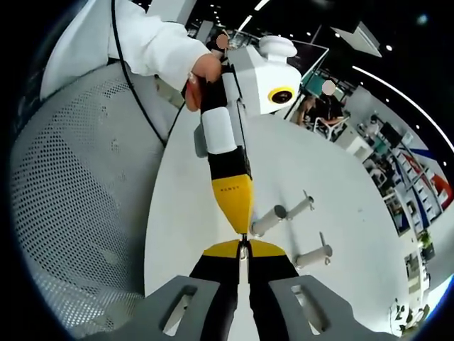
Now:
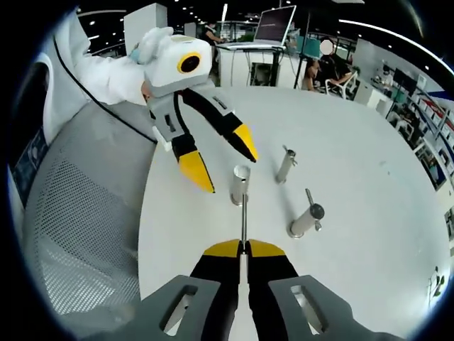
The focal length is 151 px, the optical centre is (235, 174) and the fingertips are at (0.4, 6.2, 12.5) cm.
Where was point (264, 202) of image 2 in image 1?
[276, 235]
